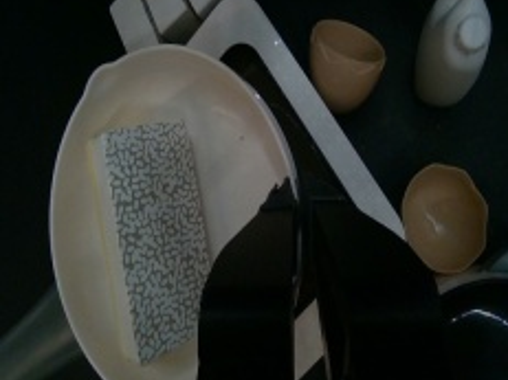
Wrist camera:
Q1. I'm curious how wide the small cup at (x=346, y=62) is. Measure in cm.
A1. 4.1

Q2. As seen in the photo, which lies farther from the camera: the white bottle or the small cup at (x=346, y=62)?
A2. small cup

